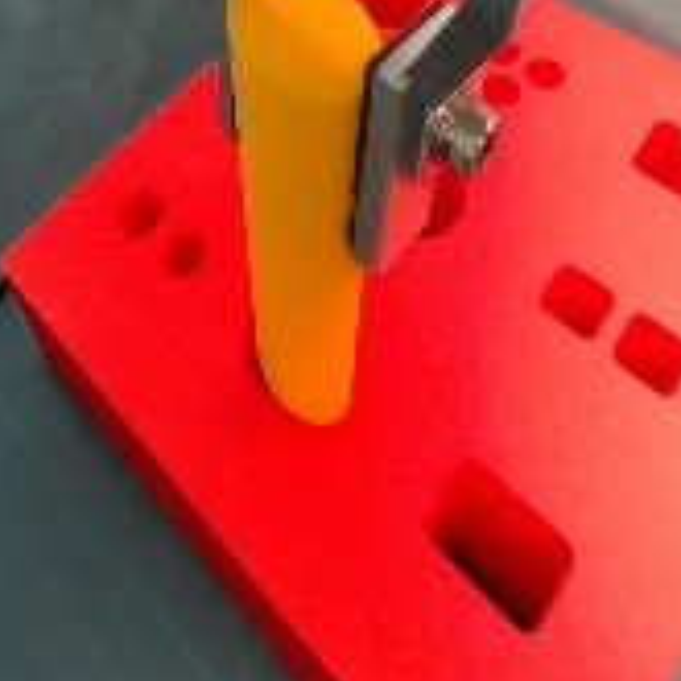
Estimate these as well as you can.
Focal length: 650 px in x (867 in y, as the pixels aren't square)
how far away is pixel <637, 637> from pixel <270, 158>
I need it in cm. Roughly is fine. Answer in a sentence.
Measured point to point, pixel <270, 158> and pixel <637, 637> are 13 centimeters apart.
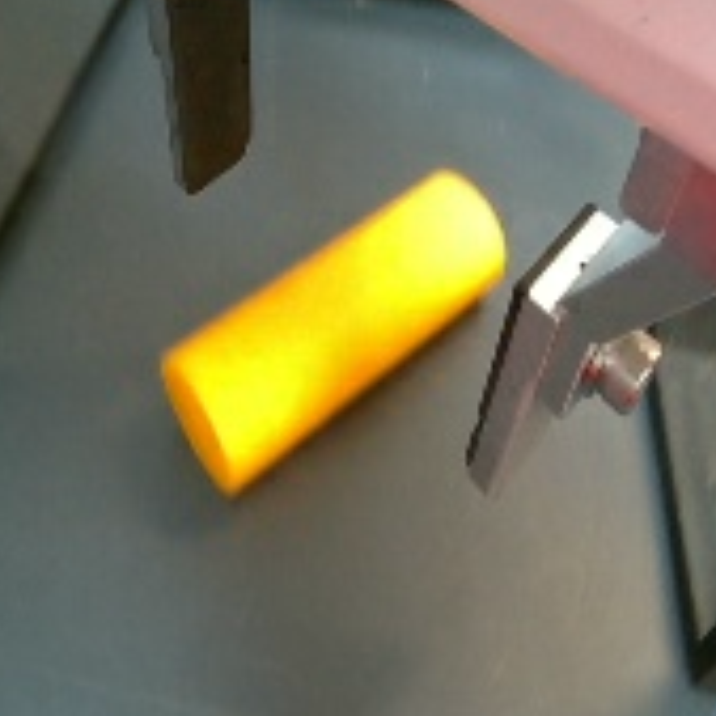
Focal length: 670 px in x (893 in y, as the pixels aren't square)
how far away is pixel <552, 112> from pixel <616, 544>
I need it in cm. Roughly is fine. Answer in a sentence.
Measured point to point, pixel <616, 544> and pixel <552, 112> are 15 centimeters apart.
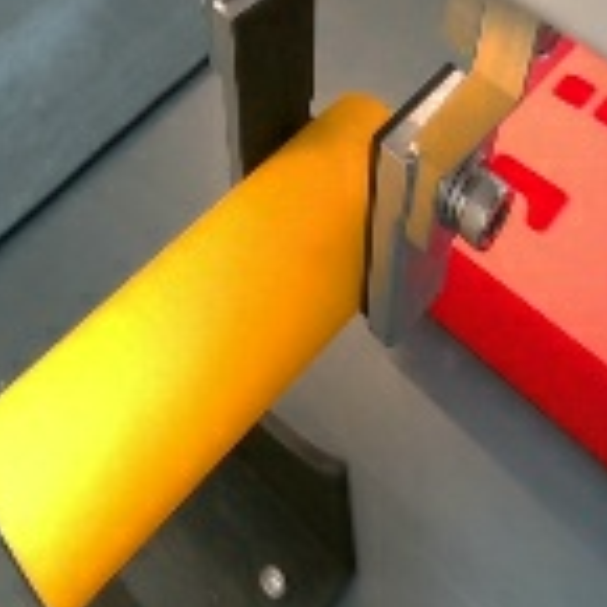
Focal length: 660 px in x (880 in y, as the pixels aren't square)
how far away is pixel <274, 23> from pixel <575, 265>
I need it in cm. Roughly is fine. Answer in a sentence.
Measured point to point, pixel <575, 265> and pixel <274, 23> are 21 centimeters apart.
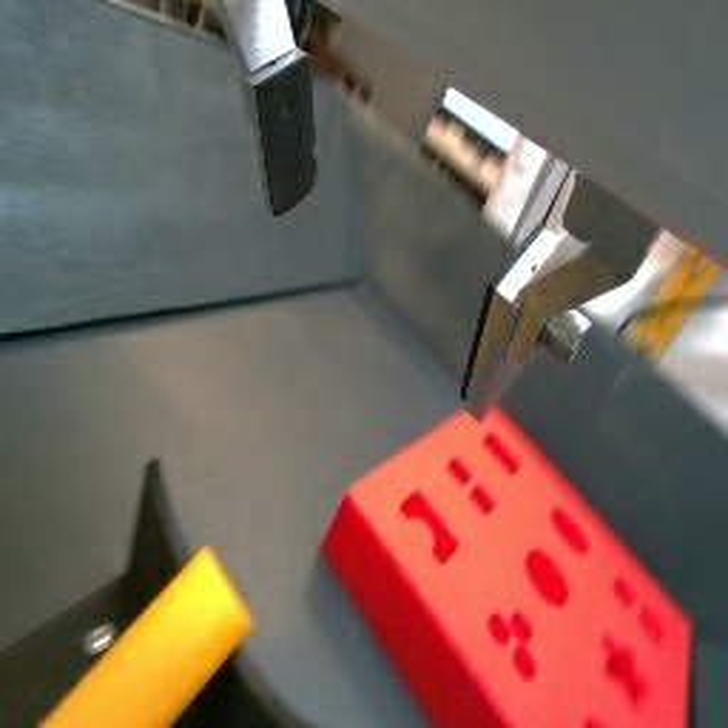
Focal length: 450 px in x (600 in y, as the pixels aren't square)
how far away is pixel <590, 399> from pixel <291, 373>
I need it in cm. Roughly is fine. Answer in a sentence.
Measured point to point, pixel <291, 373> and pixel <590, 399> are 33 centimeters apart.
